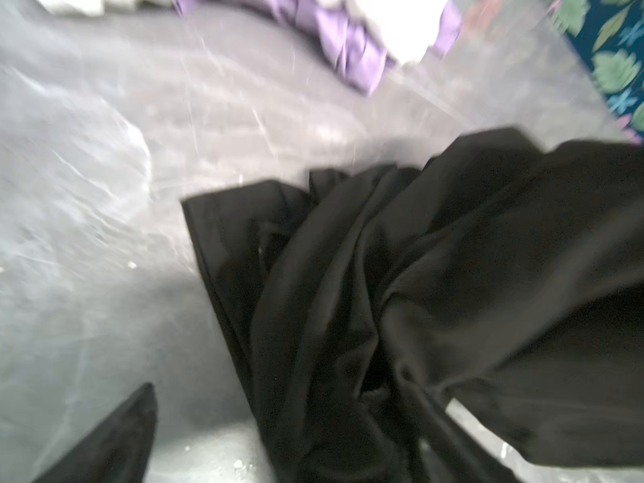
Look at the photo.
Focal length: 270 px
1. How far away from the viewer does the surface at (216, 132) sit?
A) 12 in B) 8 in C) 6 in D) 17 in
B
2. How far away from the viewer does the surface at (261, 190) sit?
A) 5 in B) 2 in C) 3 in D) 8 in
D
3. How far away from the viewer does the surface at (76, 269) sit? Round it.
6 in
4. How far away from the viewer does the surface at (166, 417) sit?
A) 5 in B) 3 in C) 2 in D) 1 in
A
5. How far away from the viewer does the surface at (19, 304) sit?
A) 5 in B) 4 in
A
